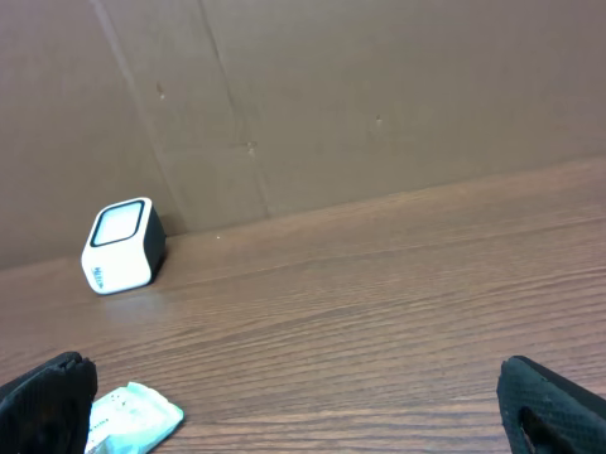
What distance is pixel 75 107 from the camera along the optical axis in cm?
62.1

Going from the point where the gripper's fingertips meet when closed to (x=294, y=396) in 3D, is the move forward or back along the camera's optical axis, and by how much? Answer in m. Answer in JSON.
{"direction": "forward", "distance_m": 0.230}

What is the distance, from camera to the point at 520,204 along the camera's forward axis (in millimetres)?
496

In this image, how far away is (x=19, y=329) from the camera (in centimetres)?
54.2

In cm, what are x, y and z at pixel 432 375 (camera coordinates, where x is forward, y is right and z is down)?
(30.9, 9.8, 11.2)

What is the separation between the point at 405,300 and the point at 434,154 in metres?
0.275

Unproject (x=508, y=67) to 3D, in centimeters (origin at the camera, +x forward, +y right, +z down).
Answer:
(52.2, 26.4, -20.6)

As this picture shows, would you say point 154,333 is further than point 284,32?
No

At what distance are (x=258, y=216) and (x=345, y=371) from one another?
372 millimetres

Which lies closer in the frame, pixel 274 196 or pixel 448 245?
pixel 448 245

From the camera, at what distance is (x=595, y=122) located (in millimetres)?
540

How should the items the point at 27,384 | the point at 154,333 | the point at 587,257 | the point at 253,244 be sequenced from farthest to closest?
the point at 253,244 → the point at 154,333 → the point at 587,257 → the point at 27,384

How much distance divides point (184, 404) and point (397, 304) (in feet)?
0.687

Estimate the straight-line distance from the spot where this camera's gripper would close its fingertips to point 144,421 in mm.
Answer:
280

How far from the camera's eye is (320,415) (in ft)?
0.994

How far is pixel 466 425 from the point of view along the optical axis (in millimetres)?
267

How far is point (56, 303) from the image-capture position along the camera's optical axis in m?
0.587

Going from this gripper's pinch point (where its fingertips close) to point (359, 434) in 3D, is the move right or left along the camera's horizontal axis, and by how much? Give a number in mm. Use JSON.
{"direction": "right", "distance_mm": 39}

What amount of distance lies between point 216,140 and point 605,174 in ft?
1.717

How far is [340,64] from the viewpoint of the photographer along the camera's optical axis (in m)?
0.545

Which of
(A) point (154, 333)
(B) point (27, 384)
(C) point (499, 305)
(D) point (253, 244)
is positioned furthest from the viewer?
(D) point (253, 244)

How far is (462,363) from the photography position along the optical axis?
1.017 feet

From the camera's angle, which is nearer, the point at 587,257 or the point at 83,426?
the point at 83,426

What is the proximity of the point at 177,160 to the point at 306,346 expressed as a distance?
39.3 cm

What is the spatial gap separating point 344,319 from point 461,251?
154mm

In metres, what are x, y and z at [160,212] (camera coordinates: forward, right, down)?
(0.686, -0.238, -0.024)

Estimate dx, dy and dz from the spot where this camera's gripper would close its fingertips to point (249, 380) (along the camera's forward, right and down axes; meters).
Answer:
(0.258, -0.046, 0.098)
